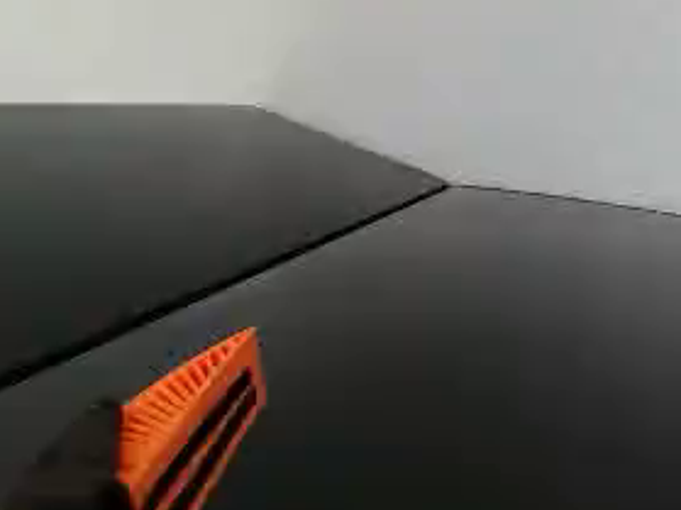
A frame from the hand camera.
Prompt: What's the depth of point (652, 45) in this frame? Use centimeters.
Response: 73.0 cm

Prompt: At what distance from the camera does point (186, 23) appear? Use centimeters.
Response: 108.9 cm

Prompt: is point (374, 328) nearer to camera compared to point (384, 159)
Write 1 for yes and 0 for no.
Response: 1

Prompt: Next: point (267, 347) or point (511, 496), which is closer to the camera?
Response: point (511, 496)

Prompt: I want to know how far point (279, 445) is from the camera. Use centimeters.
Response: 25.2 cm

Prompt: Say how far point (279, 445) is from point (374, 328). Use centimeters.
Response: 12.2 cm

